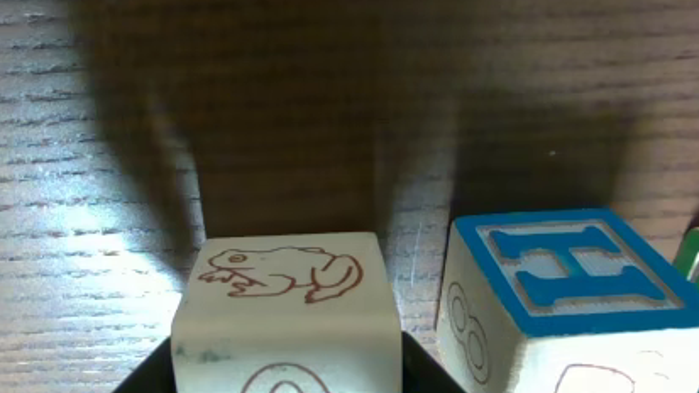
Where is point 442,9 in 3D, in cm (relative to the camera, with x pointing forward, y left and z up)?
(8.3, -1.4, 2.8)

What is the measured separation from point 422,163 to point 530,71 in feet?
0.073

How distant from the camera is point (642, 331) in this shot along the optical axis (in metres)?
0.081

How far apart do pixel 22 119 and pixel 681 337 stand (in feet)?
0.335

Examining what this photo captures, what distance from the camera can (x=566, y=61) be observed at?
91 mm

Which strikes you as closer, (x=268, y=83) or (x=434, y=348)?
(x=268, y=83)

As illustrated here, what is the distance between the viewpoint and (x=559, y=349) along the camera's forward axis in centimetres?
8.1

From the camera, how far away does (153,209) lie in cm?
9.2

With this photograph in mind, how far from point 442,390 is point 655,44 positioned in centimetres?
6.3

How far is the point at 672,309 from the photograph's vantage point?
0.085 meters

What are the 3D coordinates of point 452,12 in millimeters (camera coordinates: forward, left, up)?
(83, -15, 27)

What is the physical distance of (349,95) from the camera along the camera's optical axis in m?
0.087

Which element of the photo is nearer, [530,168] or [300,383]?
[300,383]

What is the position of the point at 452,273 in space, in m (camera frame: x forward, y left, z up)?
(0.103, -0.018, -0.014)

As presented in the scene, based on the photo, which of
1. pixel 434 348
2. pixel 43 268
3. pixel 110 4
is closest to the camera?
pixel 110 4

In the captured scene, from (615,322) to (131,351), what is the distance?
86 mm

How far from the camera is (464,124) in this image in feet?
0.307

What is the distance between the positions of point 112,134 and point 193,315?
0.106 ft

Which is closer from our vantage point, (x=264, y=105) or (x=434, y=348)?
(x=264, y=105)

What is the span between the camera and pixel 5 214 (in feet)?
0.287

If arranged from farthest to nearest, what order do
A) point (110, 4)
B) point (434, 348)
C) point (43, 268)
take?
point (434, 348), point (43, 268), point (110, 4)

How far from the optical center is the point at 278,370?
74 millimetres
